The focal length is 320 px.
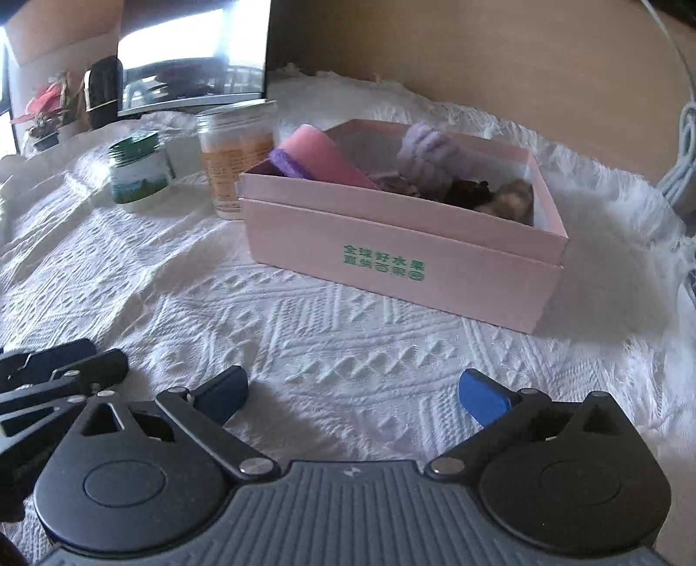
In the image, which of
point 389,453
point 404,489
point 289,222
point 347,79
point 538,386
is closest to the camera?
point 404,489

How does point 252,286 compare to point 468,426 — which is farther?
point 252,286

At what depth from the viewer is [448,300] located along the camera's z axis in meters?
0.18

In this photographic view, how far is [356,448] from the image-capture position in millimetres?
116

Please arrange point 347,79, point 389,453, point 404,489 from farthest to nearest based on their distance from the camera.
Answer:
point 347,79 → point 389,453 → point 404,489

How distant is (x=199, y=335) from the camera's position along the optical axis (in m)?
0.16

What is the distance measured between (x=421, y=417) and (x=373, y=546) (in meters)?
0.10

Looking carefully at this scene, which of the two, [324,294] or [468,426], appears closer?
[468,426]

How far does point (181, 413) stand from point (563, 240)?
171 mm

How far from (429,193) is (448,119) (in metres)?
0.16

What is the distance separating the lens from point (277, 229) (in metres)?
0.20

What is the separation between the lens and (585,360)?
0.500ft

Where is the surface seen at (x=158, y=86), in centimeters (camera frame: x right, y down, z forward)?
(-42.5, -44.1, 50.4)

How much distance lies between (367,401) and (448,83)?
39.4cm

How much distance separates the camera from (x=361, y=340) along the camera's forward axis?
0.16 meters

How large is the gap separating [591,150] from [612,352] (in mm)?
255

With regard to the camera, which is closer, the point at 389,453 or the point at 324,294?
the point at 389,453

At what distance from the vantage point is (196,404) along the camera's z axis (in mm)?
85

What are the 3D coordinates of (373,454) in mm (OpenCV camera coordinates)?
(9, 66, 115)

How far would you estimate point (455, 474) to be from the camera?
2.01 inches

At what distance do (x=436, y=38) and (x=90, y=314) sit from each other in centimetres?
46.9

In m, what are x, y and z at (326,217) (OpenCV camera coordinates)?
(-0.015, -0.040, 0.181)

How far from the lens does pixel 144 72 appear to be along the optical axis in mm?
512
